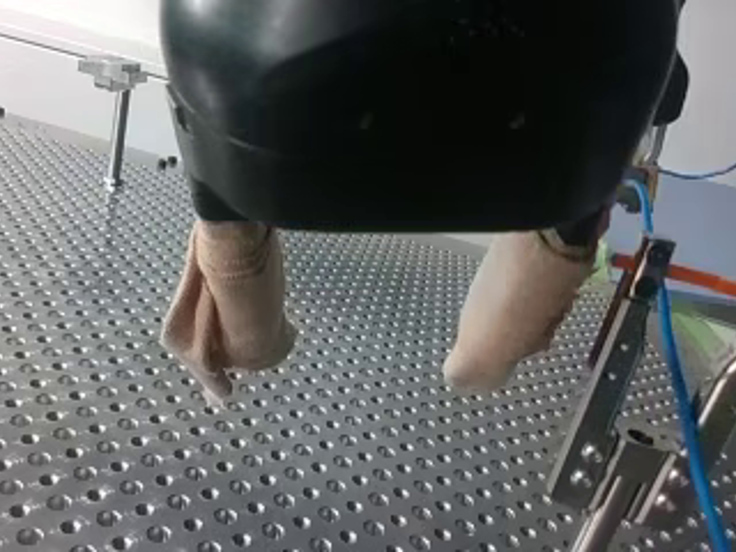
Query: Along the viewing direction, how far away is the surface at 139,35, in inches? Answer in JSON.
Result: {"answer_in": 45.0}
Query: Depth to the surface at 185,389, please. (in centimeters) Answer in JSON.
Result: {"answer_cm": 36.0}
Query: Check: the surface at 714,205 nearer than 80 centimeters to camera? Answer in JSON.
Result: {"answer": false}
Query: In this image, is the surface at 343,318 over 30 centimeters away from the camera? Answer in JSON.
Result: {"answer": true}
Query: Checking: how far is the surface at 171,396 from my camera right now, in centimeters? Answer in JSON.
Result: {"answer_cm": 35.3}
